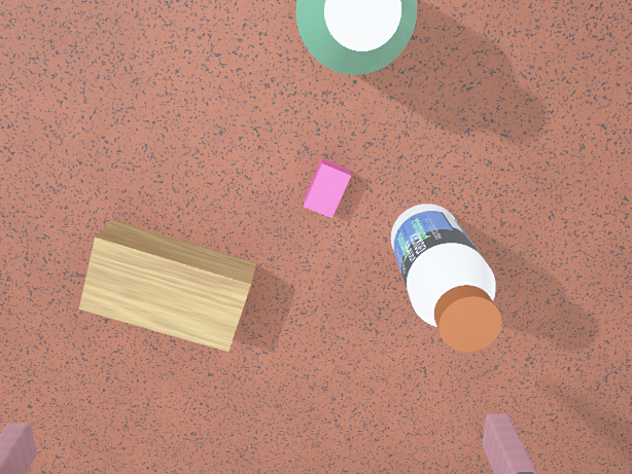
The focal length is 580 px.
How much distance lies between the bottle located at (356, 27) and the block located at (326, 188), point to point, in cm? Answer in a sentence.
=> The actual distance between the bottle located at (356, 27) and the block located at (326, 188) is close to 14.6 cm.
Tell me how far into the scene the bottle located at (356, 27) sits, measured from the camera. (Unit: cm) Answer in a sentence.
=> The range from the camera to the bottle located at (356, 27) is 22.9 cm.
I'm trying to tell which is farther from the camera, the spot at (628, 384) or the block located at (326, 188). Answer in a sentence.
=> Of the pair the spot at (628, 384) and the block located at (326, 188), the one farther out is the spot at (628, 384).
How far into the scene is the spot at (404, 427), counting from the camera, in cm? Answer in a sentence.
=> In this image, the depth of the spot at (404, 427) is roughly 44.7 cm.
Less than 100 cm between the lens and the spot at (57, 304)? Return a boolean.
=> true
